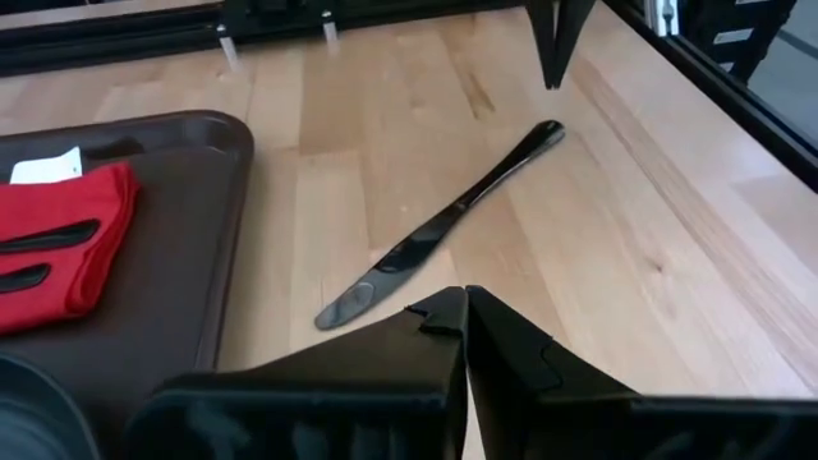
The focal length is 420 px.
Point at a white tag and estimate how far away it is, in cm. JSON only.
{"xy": [49, 170], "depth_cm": 28.7}
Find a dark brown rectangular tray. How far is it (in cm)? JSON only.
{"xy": [146, 339], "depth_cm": 22.0}
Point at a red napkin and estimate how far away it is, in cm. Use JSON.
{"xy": [44, 206], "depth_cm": 27.0}
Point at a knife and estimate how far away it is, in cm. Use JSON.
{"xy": [399, 263], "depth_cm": 24.3}
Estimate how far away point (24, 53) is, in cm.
42.8
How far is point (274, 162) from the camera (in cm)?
31.2
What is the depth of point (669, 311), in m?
0.214
